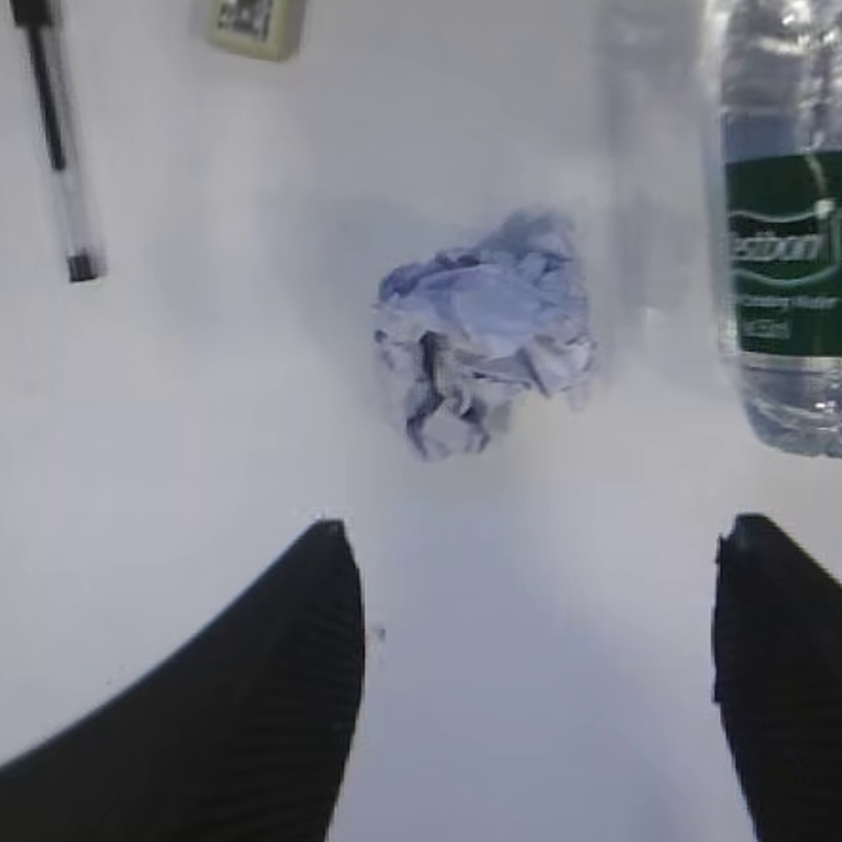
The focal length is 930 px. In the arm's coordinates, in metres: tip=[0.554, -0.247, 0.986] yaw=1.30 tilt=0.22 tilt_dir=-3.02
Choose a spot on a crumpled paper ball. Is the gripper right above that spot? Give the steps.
Crumpled paper ball: pixel (483, 329)
Where the gripper would land: (565, 333)
Gap right in the picture ≈ -0.020 m
Gap up in the picture ≈ 0.005 m
Picture right, in the arm's axes = (cos(yaw), sin(yaw)) = (cos(1.30), sin(1.30)) = (0.267, 0.964)
Picture up, in the arm's axes = (-sin(yaw), cos(yaw)) = (-0.964, 0.267)
Move = gap right × picture right + gap up × picture up = -0.020 × (0.267, 0.964) + 0.005 × (-0.964, 0.267) = (-0.010, -0.018) m
Goal = tip + move = (0.554, -0.247) + (-0.010, -0.018) = (0.544, -0.265) m
Length of the move = √((-0.010)² + (-0.018)²) = 0.021 m
Lined up (within 0.02 m)? 0.021 ≥ 0.02, so no
